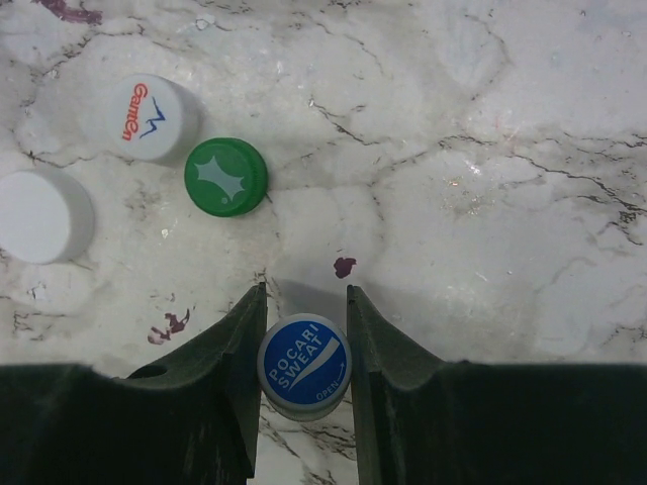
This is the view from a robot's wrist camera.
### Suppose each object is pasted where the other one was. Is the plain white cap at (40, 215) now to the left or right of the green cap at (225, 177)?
Right.

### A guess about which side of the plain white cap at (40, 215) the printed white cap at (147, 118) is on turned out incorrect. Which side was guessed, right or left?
Left.

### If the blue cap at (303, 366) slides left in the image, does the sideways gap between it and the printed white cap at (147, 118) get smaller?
Yes.

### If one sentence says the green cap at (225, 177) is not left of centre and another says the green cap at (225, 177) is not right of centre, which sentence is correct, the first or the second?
The second.

